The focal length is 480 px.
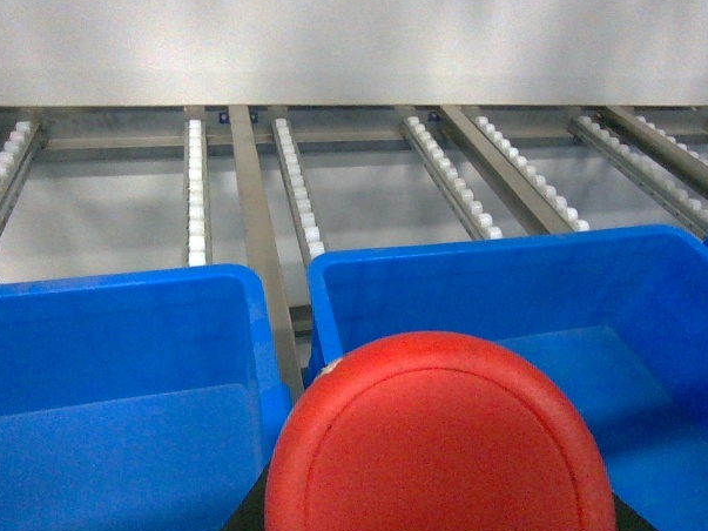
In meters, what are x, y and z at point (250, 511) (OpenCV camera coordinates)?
(-0.018, 0.042, 0.080)

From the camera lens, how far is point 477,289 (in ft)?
1.59

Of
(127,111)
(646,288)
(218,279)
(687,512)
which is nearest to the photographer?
(218,279)

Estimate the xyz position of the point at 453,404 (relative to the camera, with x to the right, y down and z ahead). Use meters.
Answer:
(0.015, 0.021, 0.072)

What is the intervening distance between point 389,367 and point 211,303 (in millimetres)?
347

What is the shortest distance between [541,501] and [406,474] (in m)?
0.02

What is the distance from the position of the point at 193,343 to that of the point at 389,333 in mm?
194

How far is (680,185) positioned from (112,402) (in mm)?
1159

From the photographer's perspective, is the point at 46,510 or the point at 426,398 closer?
the point at 426,398

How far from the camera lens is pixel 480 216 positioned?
30.74 inches

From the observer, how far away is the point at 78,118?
35.01 inches

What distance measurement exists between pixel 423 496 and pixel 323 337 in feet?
0.92

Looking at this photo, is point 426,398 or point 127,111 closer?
point 426,398

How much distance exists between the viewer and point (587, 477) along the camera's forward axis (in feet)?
0.23

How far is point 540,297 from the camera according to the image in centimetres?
52.6

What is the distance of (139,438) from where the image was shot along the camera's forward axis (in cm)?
43.6

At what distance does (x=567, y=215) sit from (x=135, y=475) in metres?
0.75

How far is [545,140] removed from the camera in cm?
116.3

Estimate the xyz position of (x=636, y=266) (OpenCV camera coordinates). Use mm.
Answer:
(324, 1, 533)

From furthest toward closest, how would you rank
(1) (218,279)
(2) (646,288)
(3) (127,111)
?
1. (3) (127,111)
2. (2) (646,288)
3. (1) (218,279)

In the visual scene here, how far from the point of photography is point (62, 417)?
17.44 inches

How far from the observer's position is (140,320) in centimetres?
39.5

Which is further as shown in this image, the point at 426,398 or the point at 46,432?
the point at 46,432
